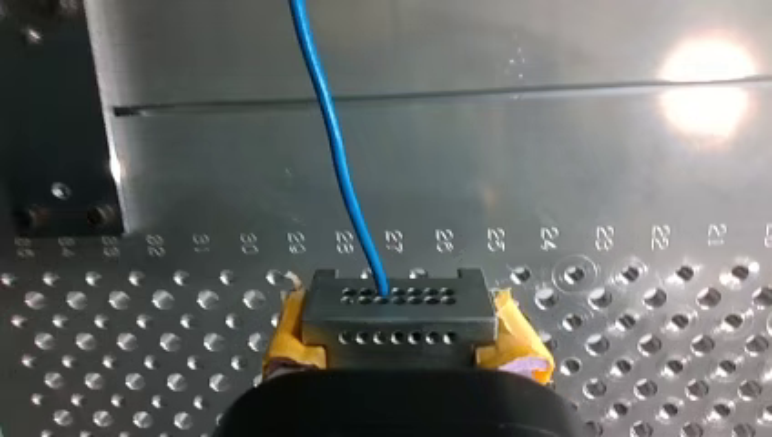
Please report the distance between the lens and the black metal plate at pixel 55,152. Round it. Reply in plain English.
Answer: Approximately 9 inches.
